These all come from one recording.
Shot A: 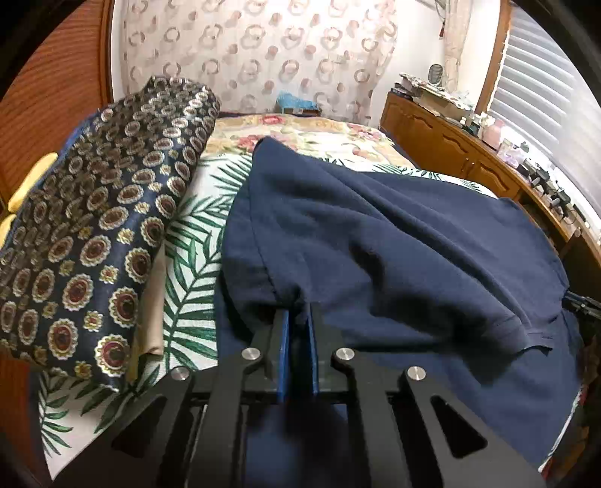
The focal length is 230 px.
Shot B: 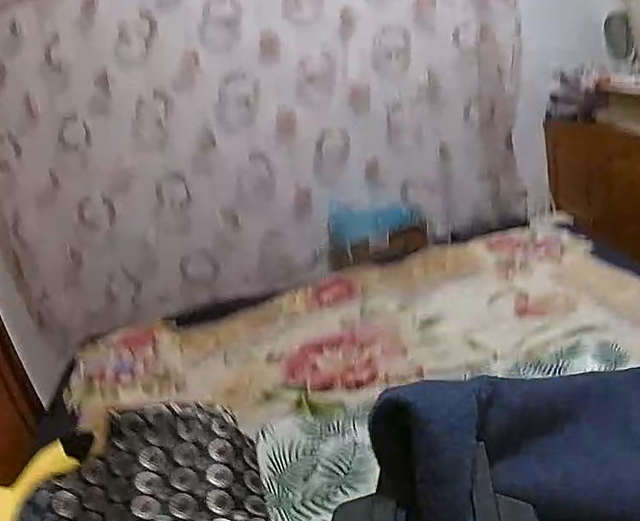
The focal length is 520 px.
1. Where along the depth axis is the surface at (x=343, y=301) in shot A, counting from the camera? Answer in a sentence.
Measured from the camera, the surface at (x=343, y=301) in shot A is 126 millimeters away.
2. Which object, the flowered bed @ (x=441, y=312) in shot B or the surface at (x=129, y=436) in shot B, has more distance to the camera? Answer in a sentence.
Of the flowered bed @ (x=441, y=312) in shot B and the surface at (x=129, y=436) in shot B, the one with the larger depth is the flowered bed @ (x=441, y=312) in shot B.
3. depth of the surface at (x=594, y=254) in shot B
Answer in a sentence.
The camera is separated from the surface at (x=594, y=254) in shot B by 1234 millimeters.
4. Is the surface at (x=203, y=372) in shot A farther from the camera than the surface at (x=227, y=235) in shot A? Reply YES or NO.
NO
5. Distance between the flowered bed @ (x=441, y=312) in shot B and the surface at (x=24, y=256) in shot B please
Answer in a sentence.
A straight line from the flowered bed @ (x=441, y=312) in shot B to the surface at (x=24, y=256) in shot B would be 1614 millimeters long.
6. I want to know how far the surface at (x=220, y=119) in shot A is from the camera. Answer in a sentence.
Measured from the camera, the surface at (x=220, y=119) in shot A is 1029 millimeters away.
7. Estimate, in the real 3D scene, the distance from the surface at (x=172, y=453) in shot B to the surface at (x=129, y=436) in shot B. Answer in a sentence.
Measured point to point, the surface at (x=172, y=453) in shot B and the surface at (x=129, y=436) in shot B are 35 millimeters apart.
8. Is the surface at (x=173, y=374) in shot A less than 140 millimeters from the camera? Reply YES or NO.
YES
